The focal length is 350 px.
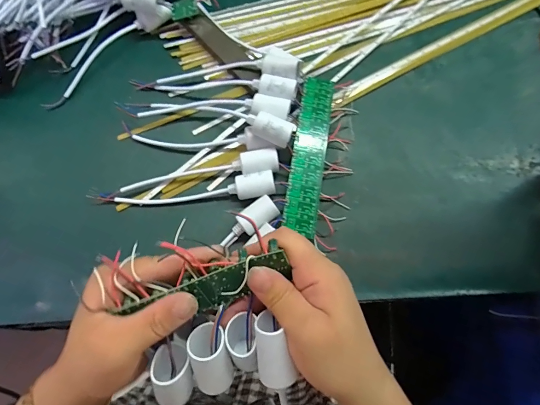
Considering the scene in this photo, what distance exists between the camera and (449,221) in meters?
0.417

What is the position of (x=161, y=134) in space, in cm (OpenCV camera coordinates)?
(-13.5, -8.5, 43.5)

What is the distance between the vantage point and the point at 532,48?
49.4 centimetres

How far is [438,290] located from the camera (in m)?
0.381

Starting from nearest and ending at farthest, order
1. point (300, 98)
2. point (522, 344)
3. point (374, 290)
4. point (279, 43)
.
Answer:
point (374, 290), point (300, 98), point (279, 43), point (522, 344)

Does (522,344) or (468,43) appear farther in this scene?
(522,344)

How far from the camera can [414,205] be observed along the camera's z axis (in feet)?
1.371

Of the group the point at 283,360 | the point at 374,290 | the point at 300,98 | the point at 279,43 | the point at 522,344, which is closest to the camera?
the point at 283,360

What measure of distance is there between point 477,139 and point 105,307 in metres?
0.455

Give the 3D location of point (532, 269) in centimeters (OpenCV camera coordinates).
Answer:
(29.5, 7.5, 39.1)

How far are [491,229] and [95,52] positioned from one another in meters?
0.542

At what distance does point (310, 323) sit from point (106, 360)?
125 mm

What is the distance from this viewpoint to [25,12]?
0.416 metres

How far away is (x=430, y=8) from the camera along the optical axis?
1.618 ft

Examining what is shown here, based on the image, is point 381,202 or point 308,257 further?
point 381,202

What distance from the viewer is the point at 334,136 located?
0.428 m

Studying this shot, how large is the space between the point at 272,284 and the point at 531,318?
746mm

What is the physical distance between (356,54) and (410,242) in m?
0.260

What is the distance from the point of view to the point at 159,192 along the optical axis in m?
0.411

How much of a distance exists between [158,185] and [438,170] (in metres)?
0.343

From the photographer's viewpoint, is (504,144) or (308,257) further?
(504,144)

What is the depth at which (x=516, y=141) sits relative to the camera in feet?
1.458

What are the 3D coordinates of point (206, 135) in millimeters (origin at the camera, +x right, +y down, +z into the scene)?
(-80, -84, 438)
